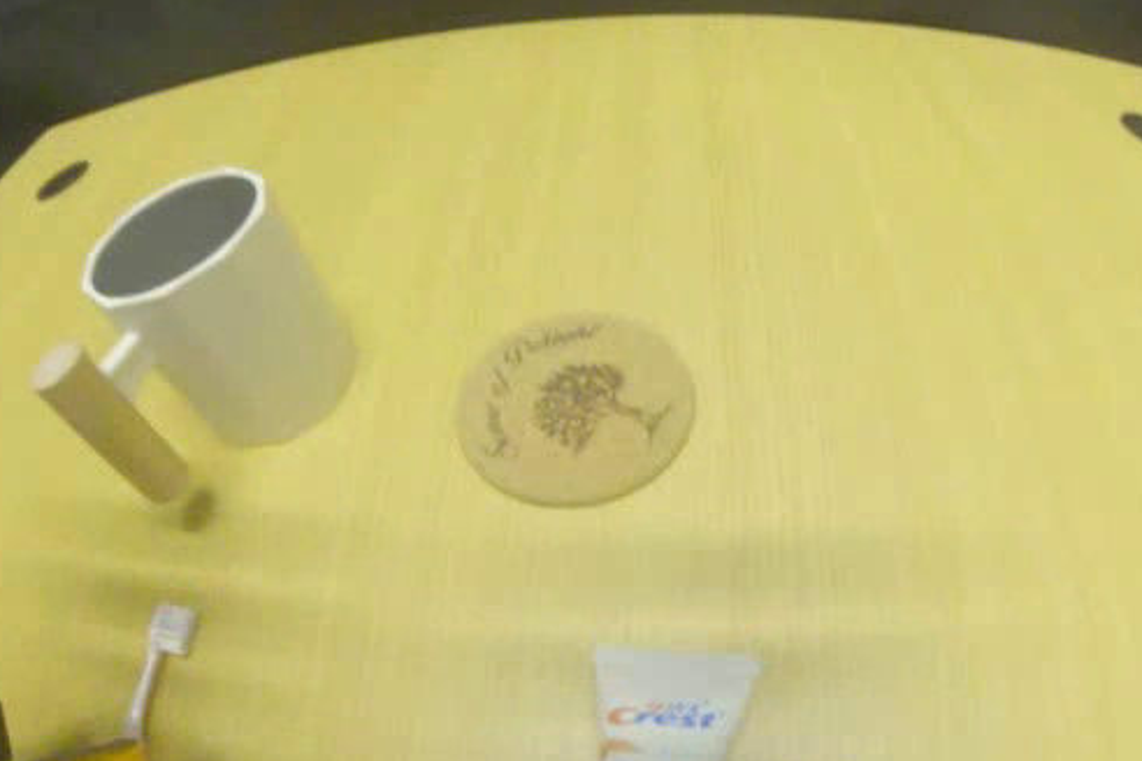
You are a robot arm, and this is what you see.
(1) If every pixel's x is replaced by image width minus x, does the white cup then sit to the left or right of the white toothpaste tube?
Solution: Right
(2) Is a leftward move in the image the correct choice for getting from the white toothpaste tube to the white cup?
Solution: Yes
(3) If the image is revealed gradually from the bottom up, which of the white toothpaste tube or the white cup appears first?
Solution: The white toothpaste tube
